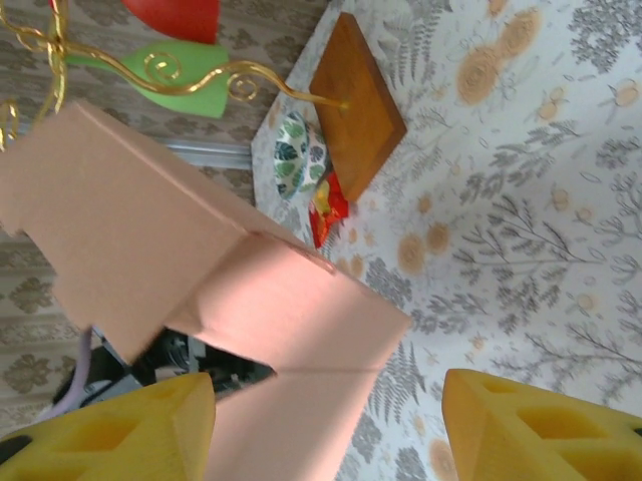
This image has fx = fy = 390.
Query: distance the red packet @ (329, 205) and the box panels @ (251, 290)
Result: 0.400 m.
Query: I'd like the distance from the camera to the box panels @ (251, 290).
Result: 0.106 m.
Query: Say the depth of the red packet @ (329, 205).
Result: 0.501 m.
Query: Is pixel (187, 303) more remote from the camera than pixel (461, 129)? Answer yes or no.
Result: No.
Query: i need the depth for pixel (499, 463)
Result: 0.066 m.
